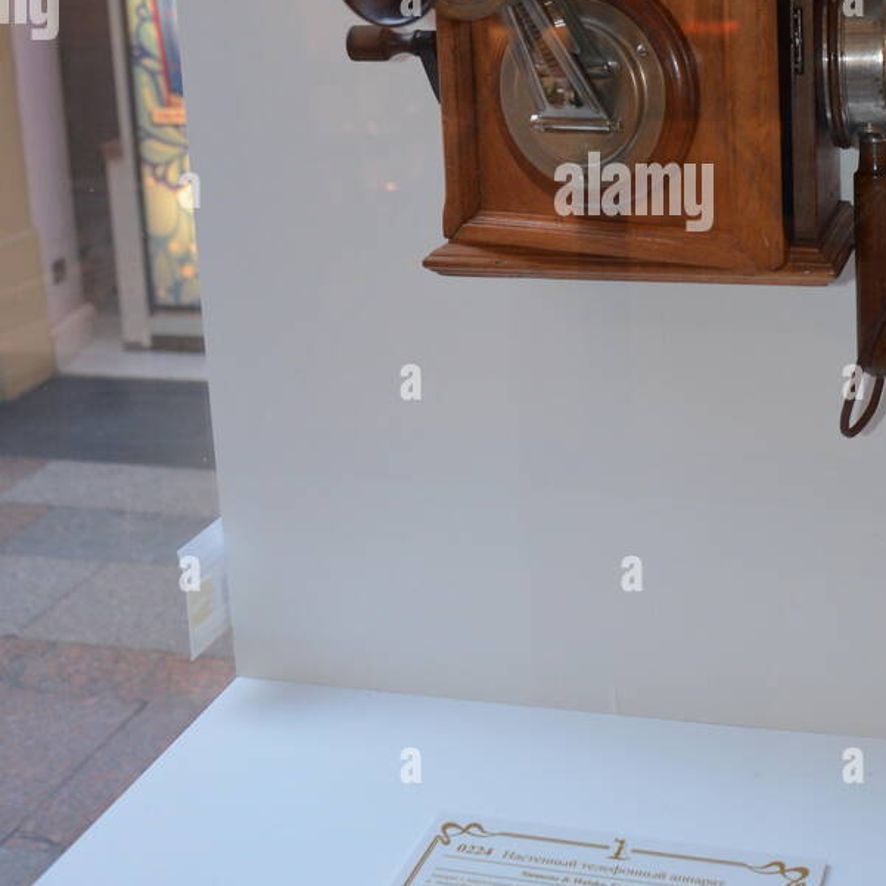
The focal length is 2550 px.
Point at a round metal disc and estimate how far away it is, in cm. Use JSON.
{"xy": [619, 87], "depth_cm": 117.7}
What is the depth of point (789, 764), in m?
1.351
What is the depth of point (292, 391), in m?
1.432
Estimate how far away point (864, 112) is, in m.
1.195
